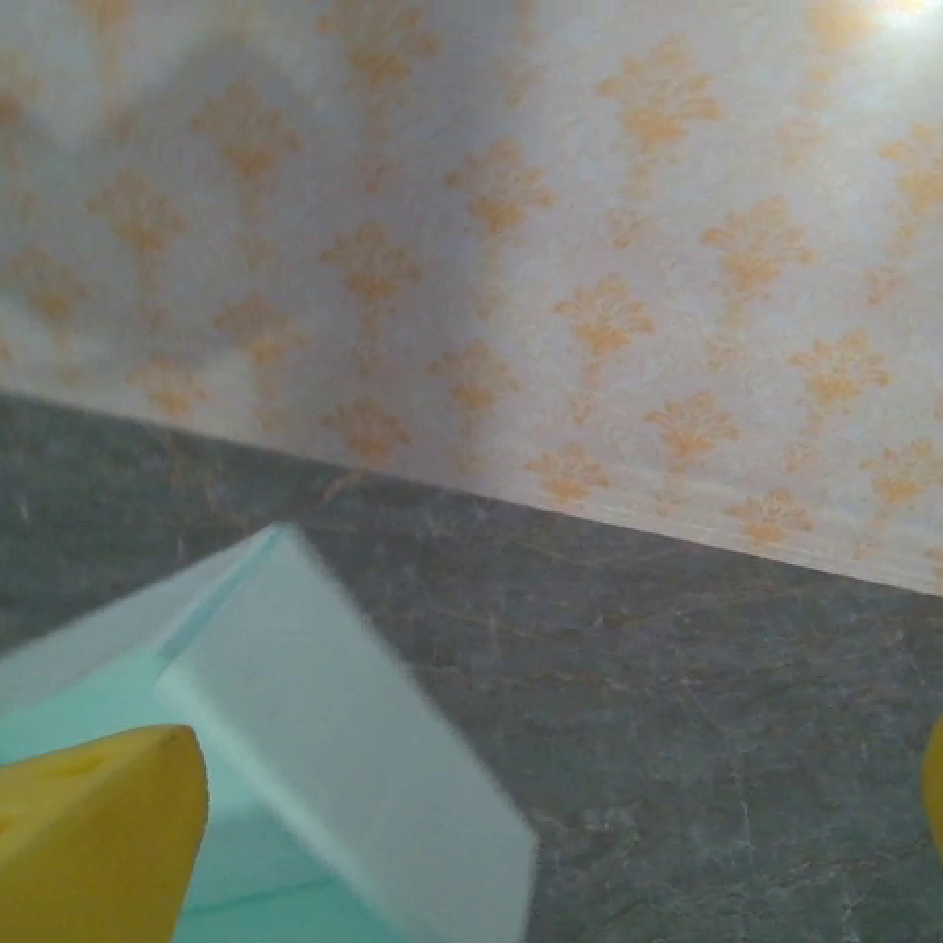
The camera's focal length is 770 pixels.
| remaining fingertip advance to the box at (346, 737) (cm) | 4.1 |
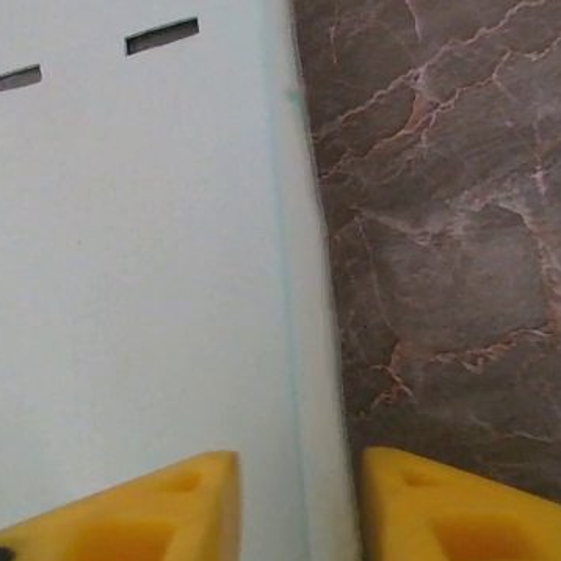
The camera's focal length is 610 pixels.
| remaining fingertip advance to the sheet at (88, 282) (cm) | 5.2 |
